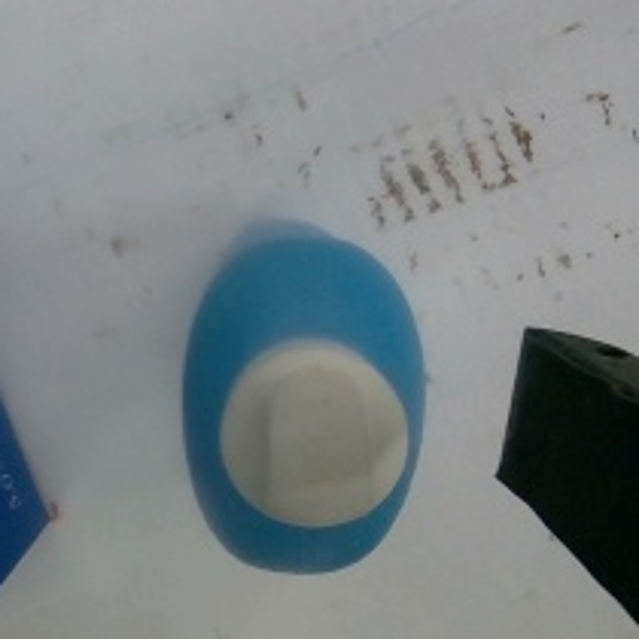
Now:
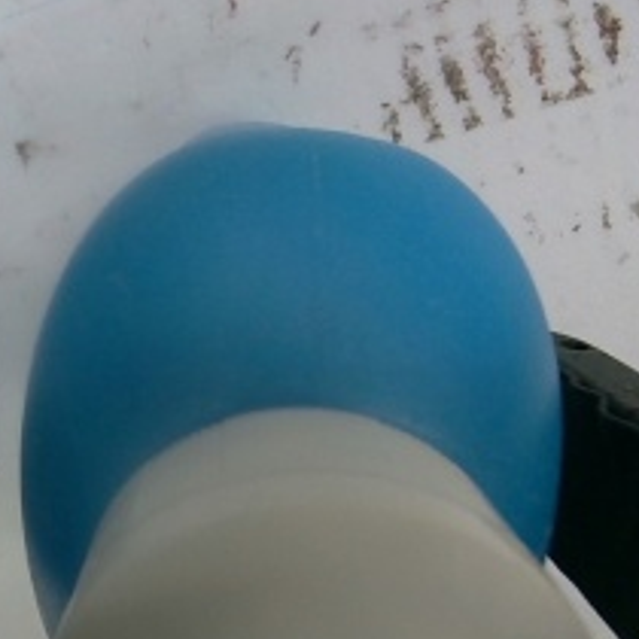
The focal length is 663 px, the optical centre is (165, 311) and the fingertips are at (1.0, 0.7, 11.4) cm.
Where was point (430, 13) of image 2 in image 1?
[397, 136]
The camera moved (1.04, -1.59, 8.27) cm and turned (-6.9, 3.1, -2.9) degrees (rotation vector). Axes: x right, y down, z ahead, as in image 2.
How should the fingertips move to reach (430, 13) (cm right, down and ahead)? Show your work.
In image 1: (397, 136)
Lens distortion: small
With the camera's turn undone = (397, 136) rotated by (6.9, -3.1, 2.9) degrees = (376, 63)
Disparity in x = 376 - 430 = -54 px
Pixels from centre = 376 - 165 = 211 px
Depth = (focal length * move right - pixels from centre * move ahead) / disparity = (663 * 1.04 - 211 * 8.27) / (-54) = (689.52 - 1744.97) / (-54) = -1055.45 / (-54) = 19.5 cm
Right of the camera = (x - centre x) * depth / focal length = (430 - 165) * 19.5 / 663 = 7.8 cm
Down from the camera = (y - centre y) * depth / focal length = (13 - 311) * 19.5 / 663 = -8.8 cm
Offset = (right, down, depth) - fingertips = (7.8, -8.8, 19.5) - (1.0, 0.7, 11.4) = (6.8, -9.5, 8.1) cm
Between the fingers? no
